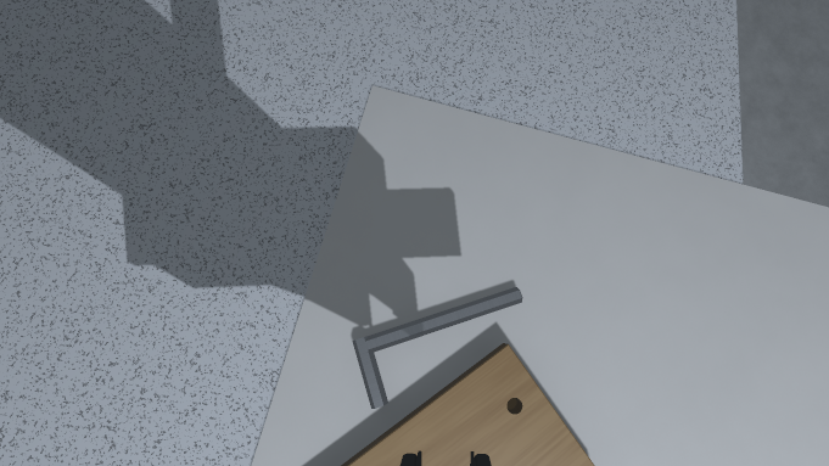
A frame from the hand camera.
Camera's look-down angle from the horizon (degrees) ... 78
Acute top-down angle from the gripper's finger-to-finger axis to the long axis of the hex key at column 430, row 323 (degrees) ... 19
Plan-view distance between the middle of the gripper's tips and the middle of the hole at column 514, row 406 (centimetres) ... 3.6
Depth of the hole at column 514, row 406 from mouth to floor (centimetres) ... 1.2
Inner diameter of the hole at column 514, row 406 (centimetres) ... 0.7
